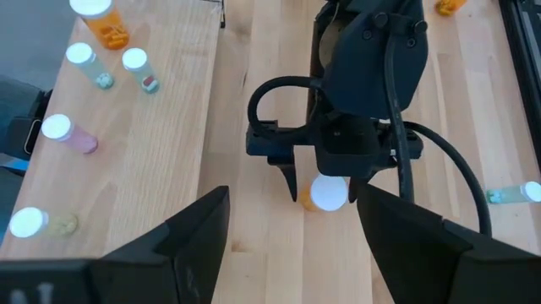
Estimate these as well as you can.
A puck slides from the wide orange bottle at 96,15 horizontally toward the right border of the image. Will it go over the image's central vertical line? yes
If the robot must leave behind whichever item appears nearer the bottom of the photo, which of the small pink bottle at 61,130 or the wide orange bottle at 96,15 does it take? the wide orange bottle
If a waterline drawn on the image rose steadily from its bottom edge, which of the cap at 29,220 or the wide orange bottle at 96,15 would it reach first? the cap
